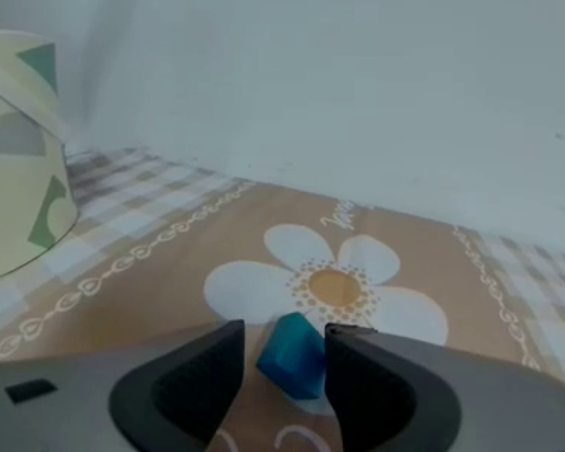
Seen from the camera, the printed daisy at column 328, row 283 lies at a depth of 177 millimeters.
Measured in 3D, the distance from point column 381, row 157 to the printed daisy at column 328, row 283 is 215 millimeters.
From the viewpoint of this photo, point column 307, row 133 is 320 millimeters away.
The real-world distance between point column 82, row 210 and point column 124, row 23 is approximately 434 millimeters.
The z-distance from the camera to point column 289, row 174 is 357 millimeters.
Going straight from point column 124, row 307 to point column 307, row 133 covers 304 millimeters.
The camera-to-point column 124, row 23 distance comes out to 322 millimeters.
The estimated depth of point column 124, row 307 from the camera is 131 millimeters.
